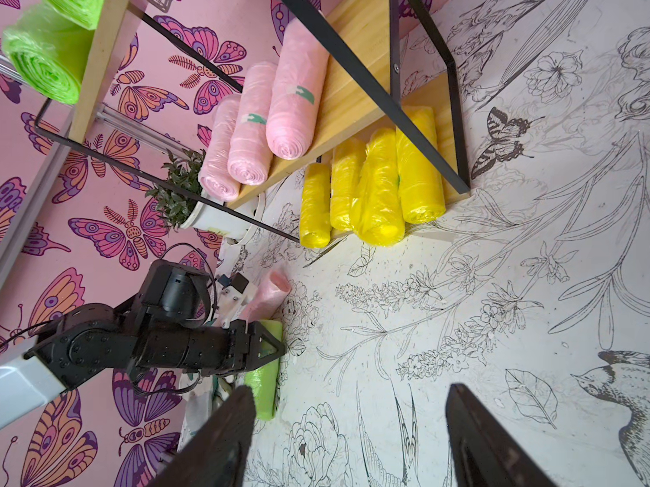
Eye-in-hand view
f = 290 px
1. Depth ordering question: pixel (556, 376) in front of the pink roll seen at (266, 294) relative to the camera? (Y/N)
Y
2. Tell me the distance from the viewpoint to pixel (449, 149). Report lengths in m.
Approximately 0.365 m
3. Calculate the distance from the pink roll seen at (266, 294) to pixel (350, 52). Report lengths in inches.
Approximately 16.3 in
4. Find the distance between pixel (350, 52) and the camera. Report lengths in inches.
Approximately 7.7 in
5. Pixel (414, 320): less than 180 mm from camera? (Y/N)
N
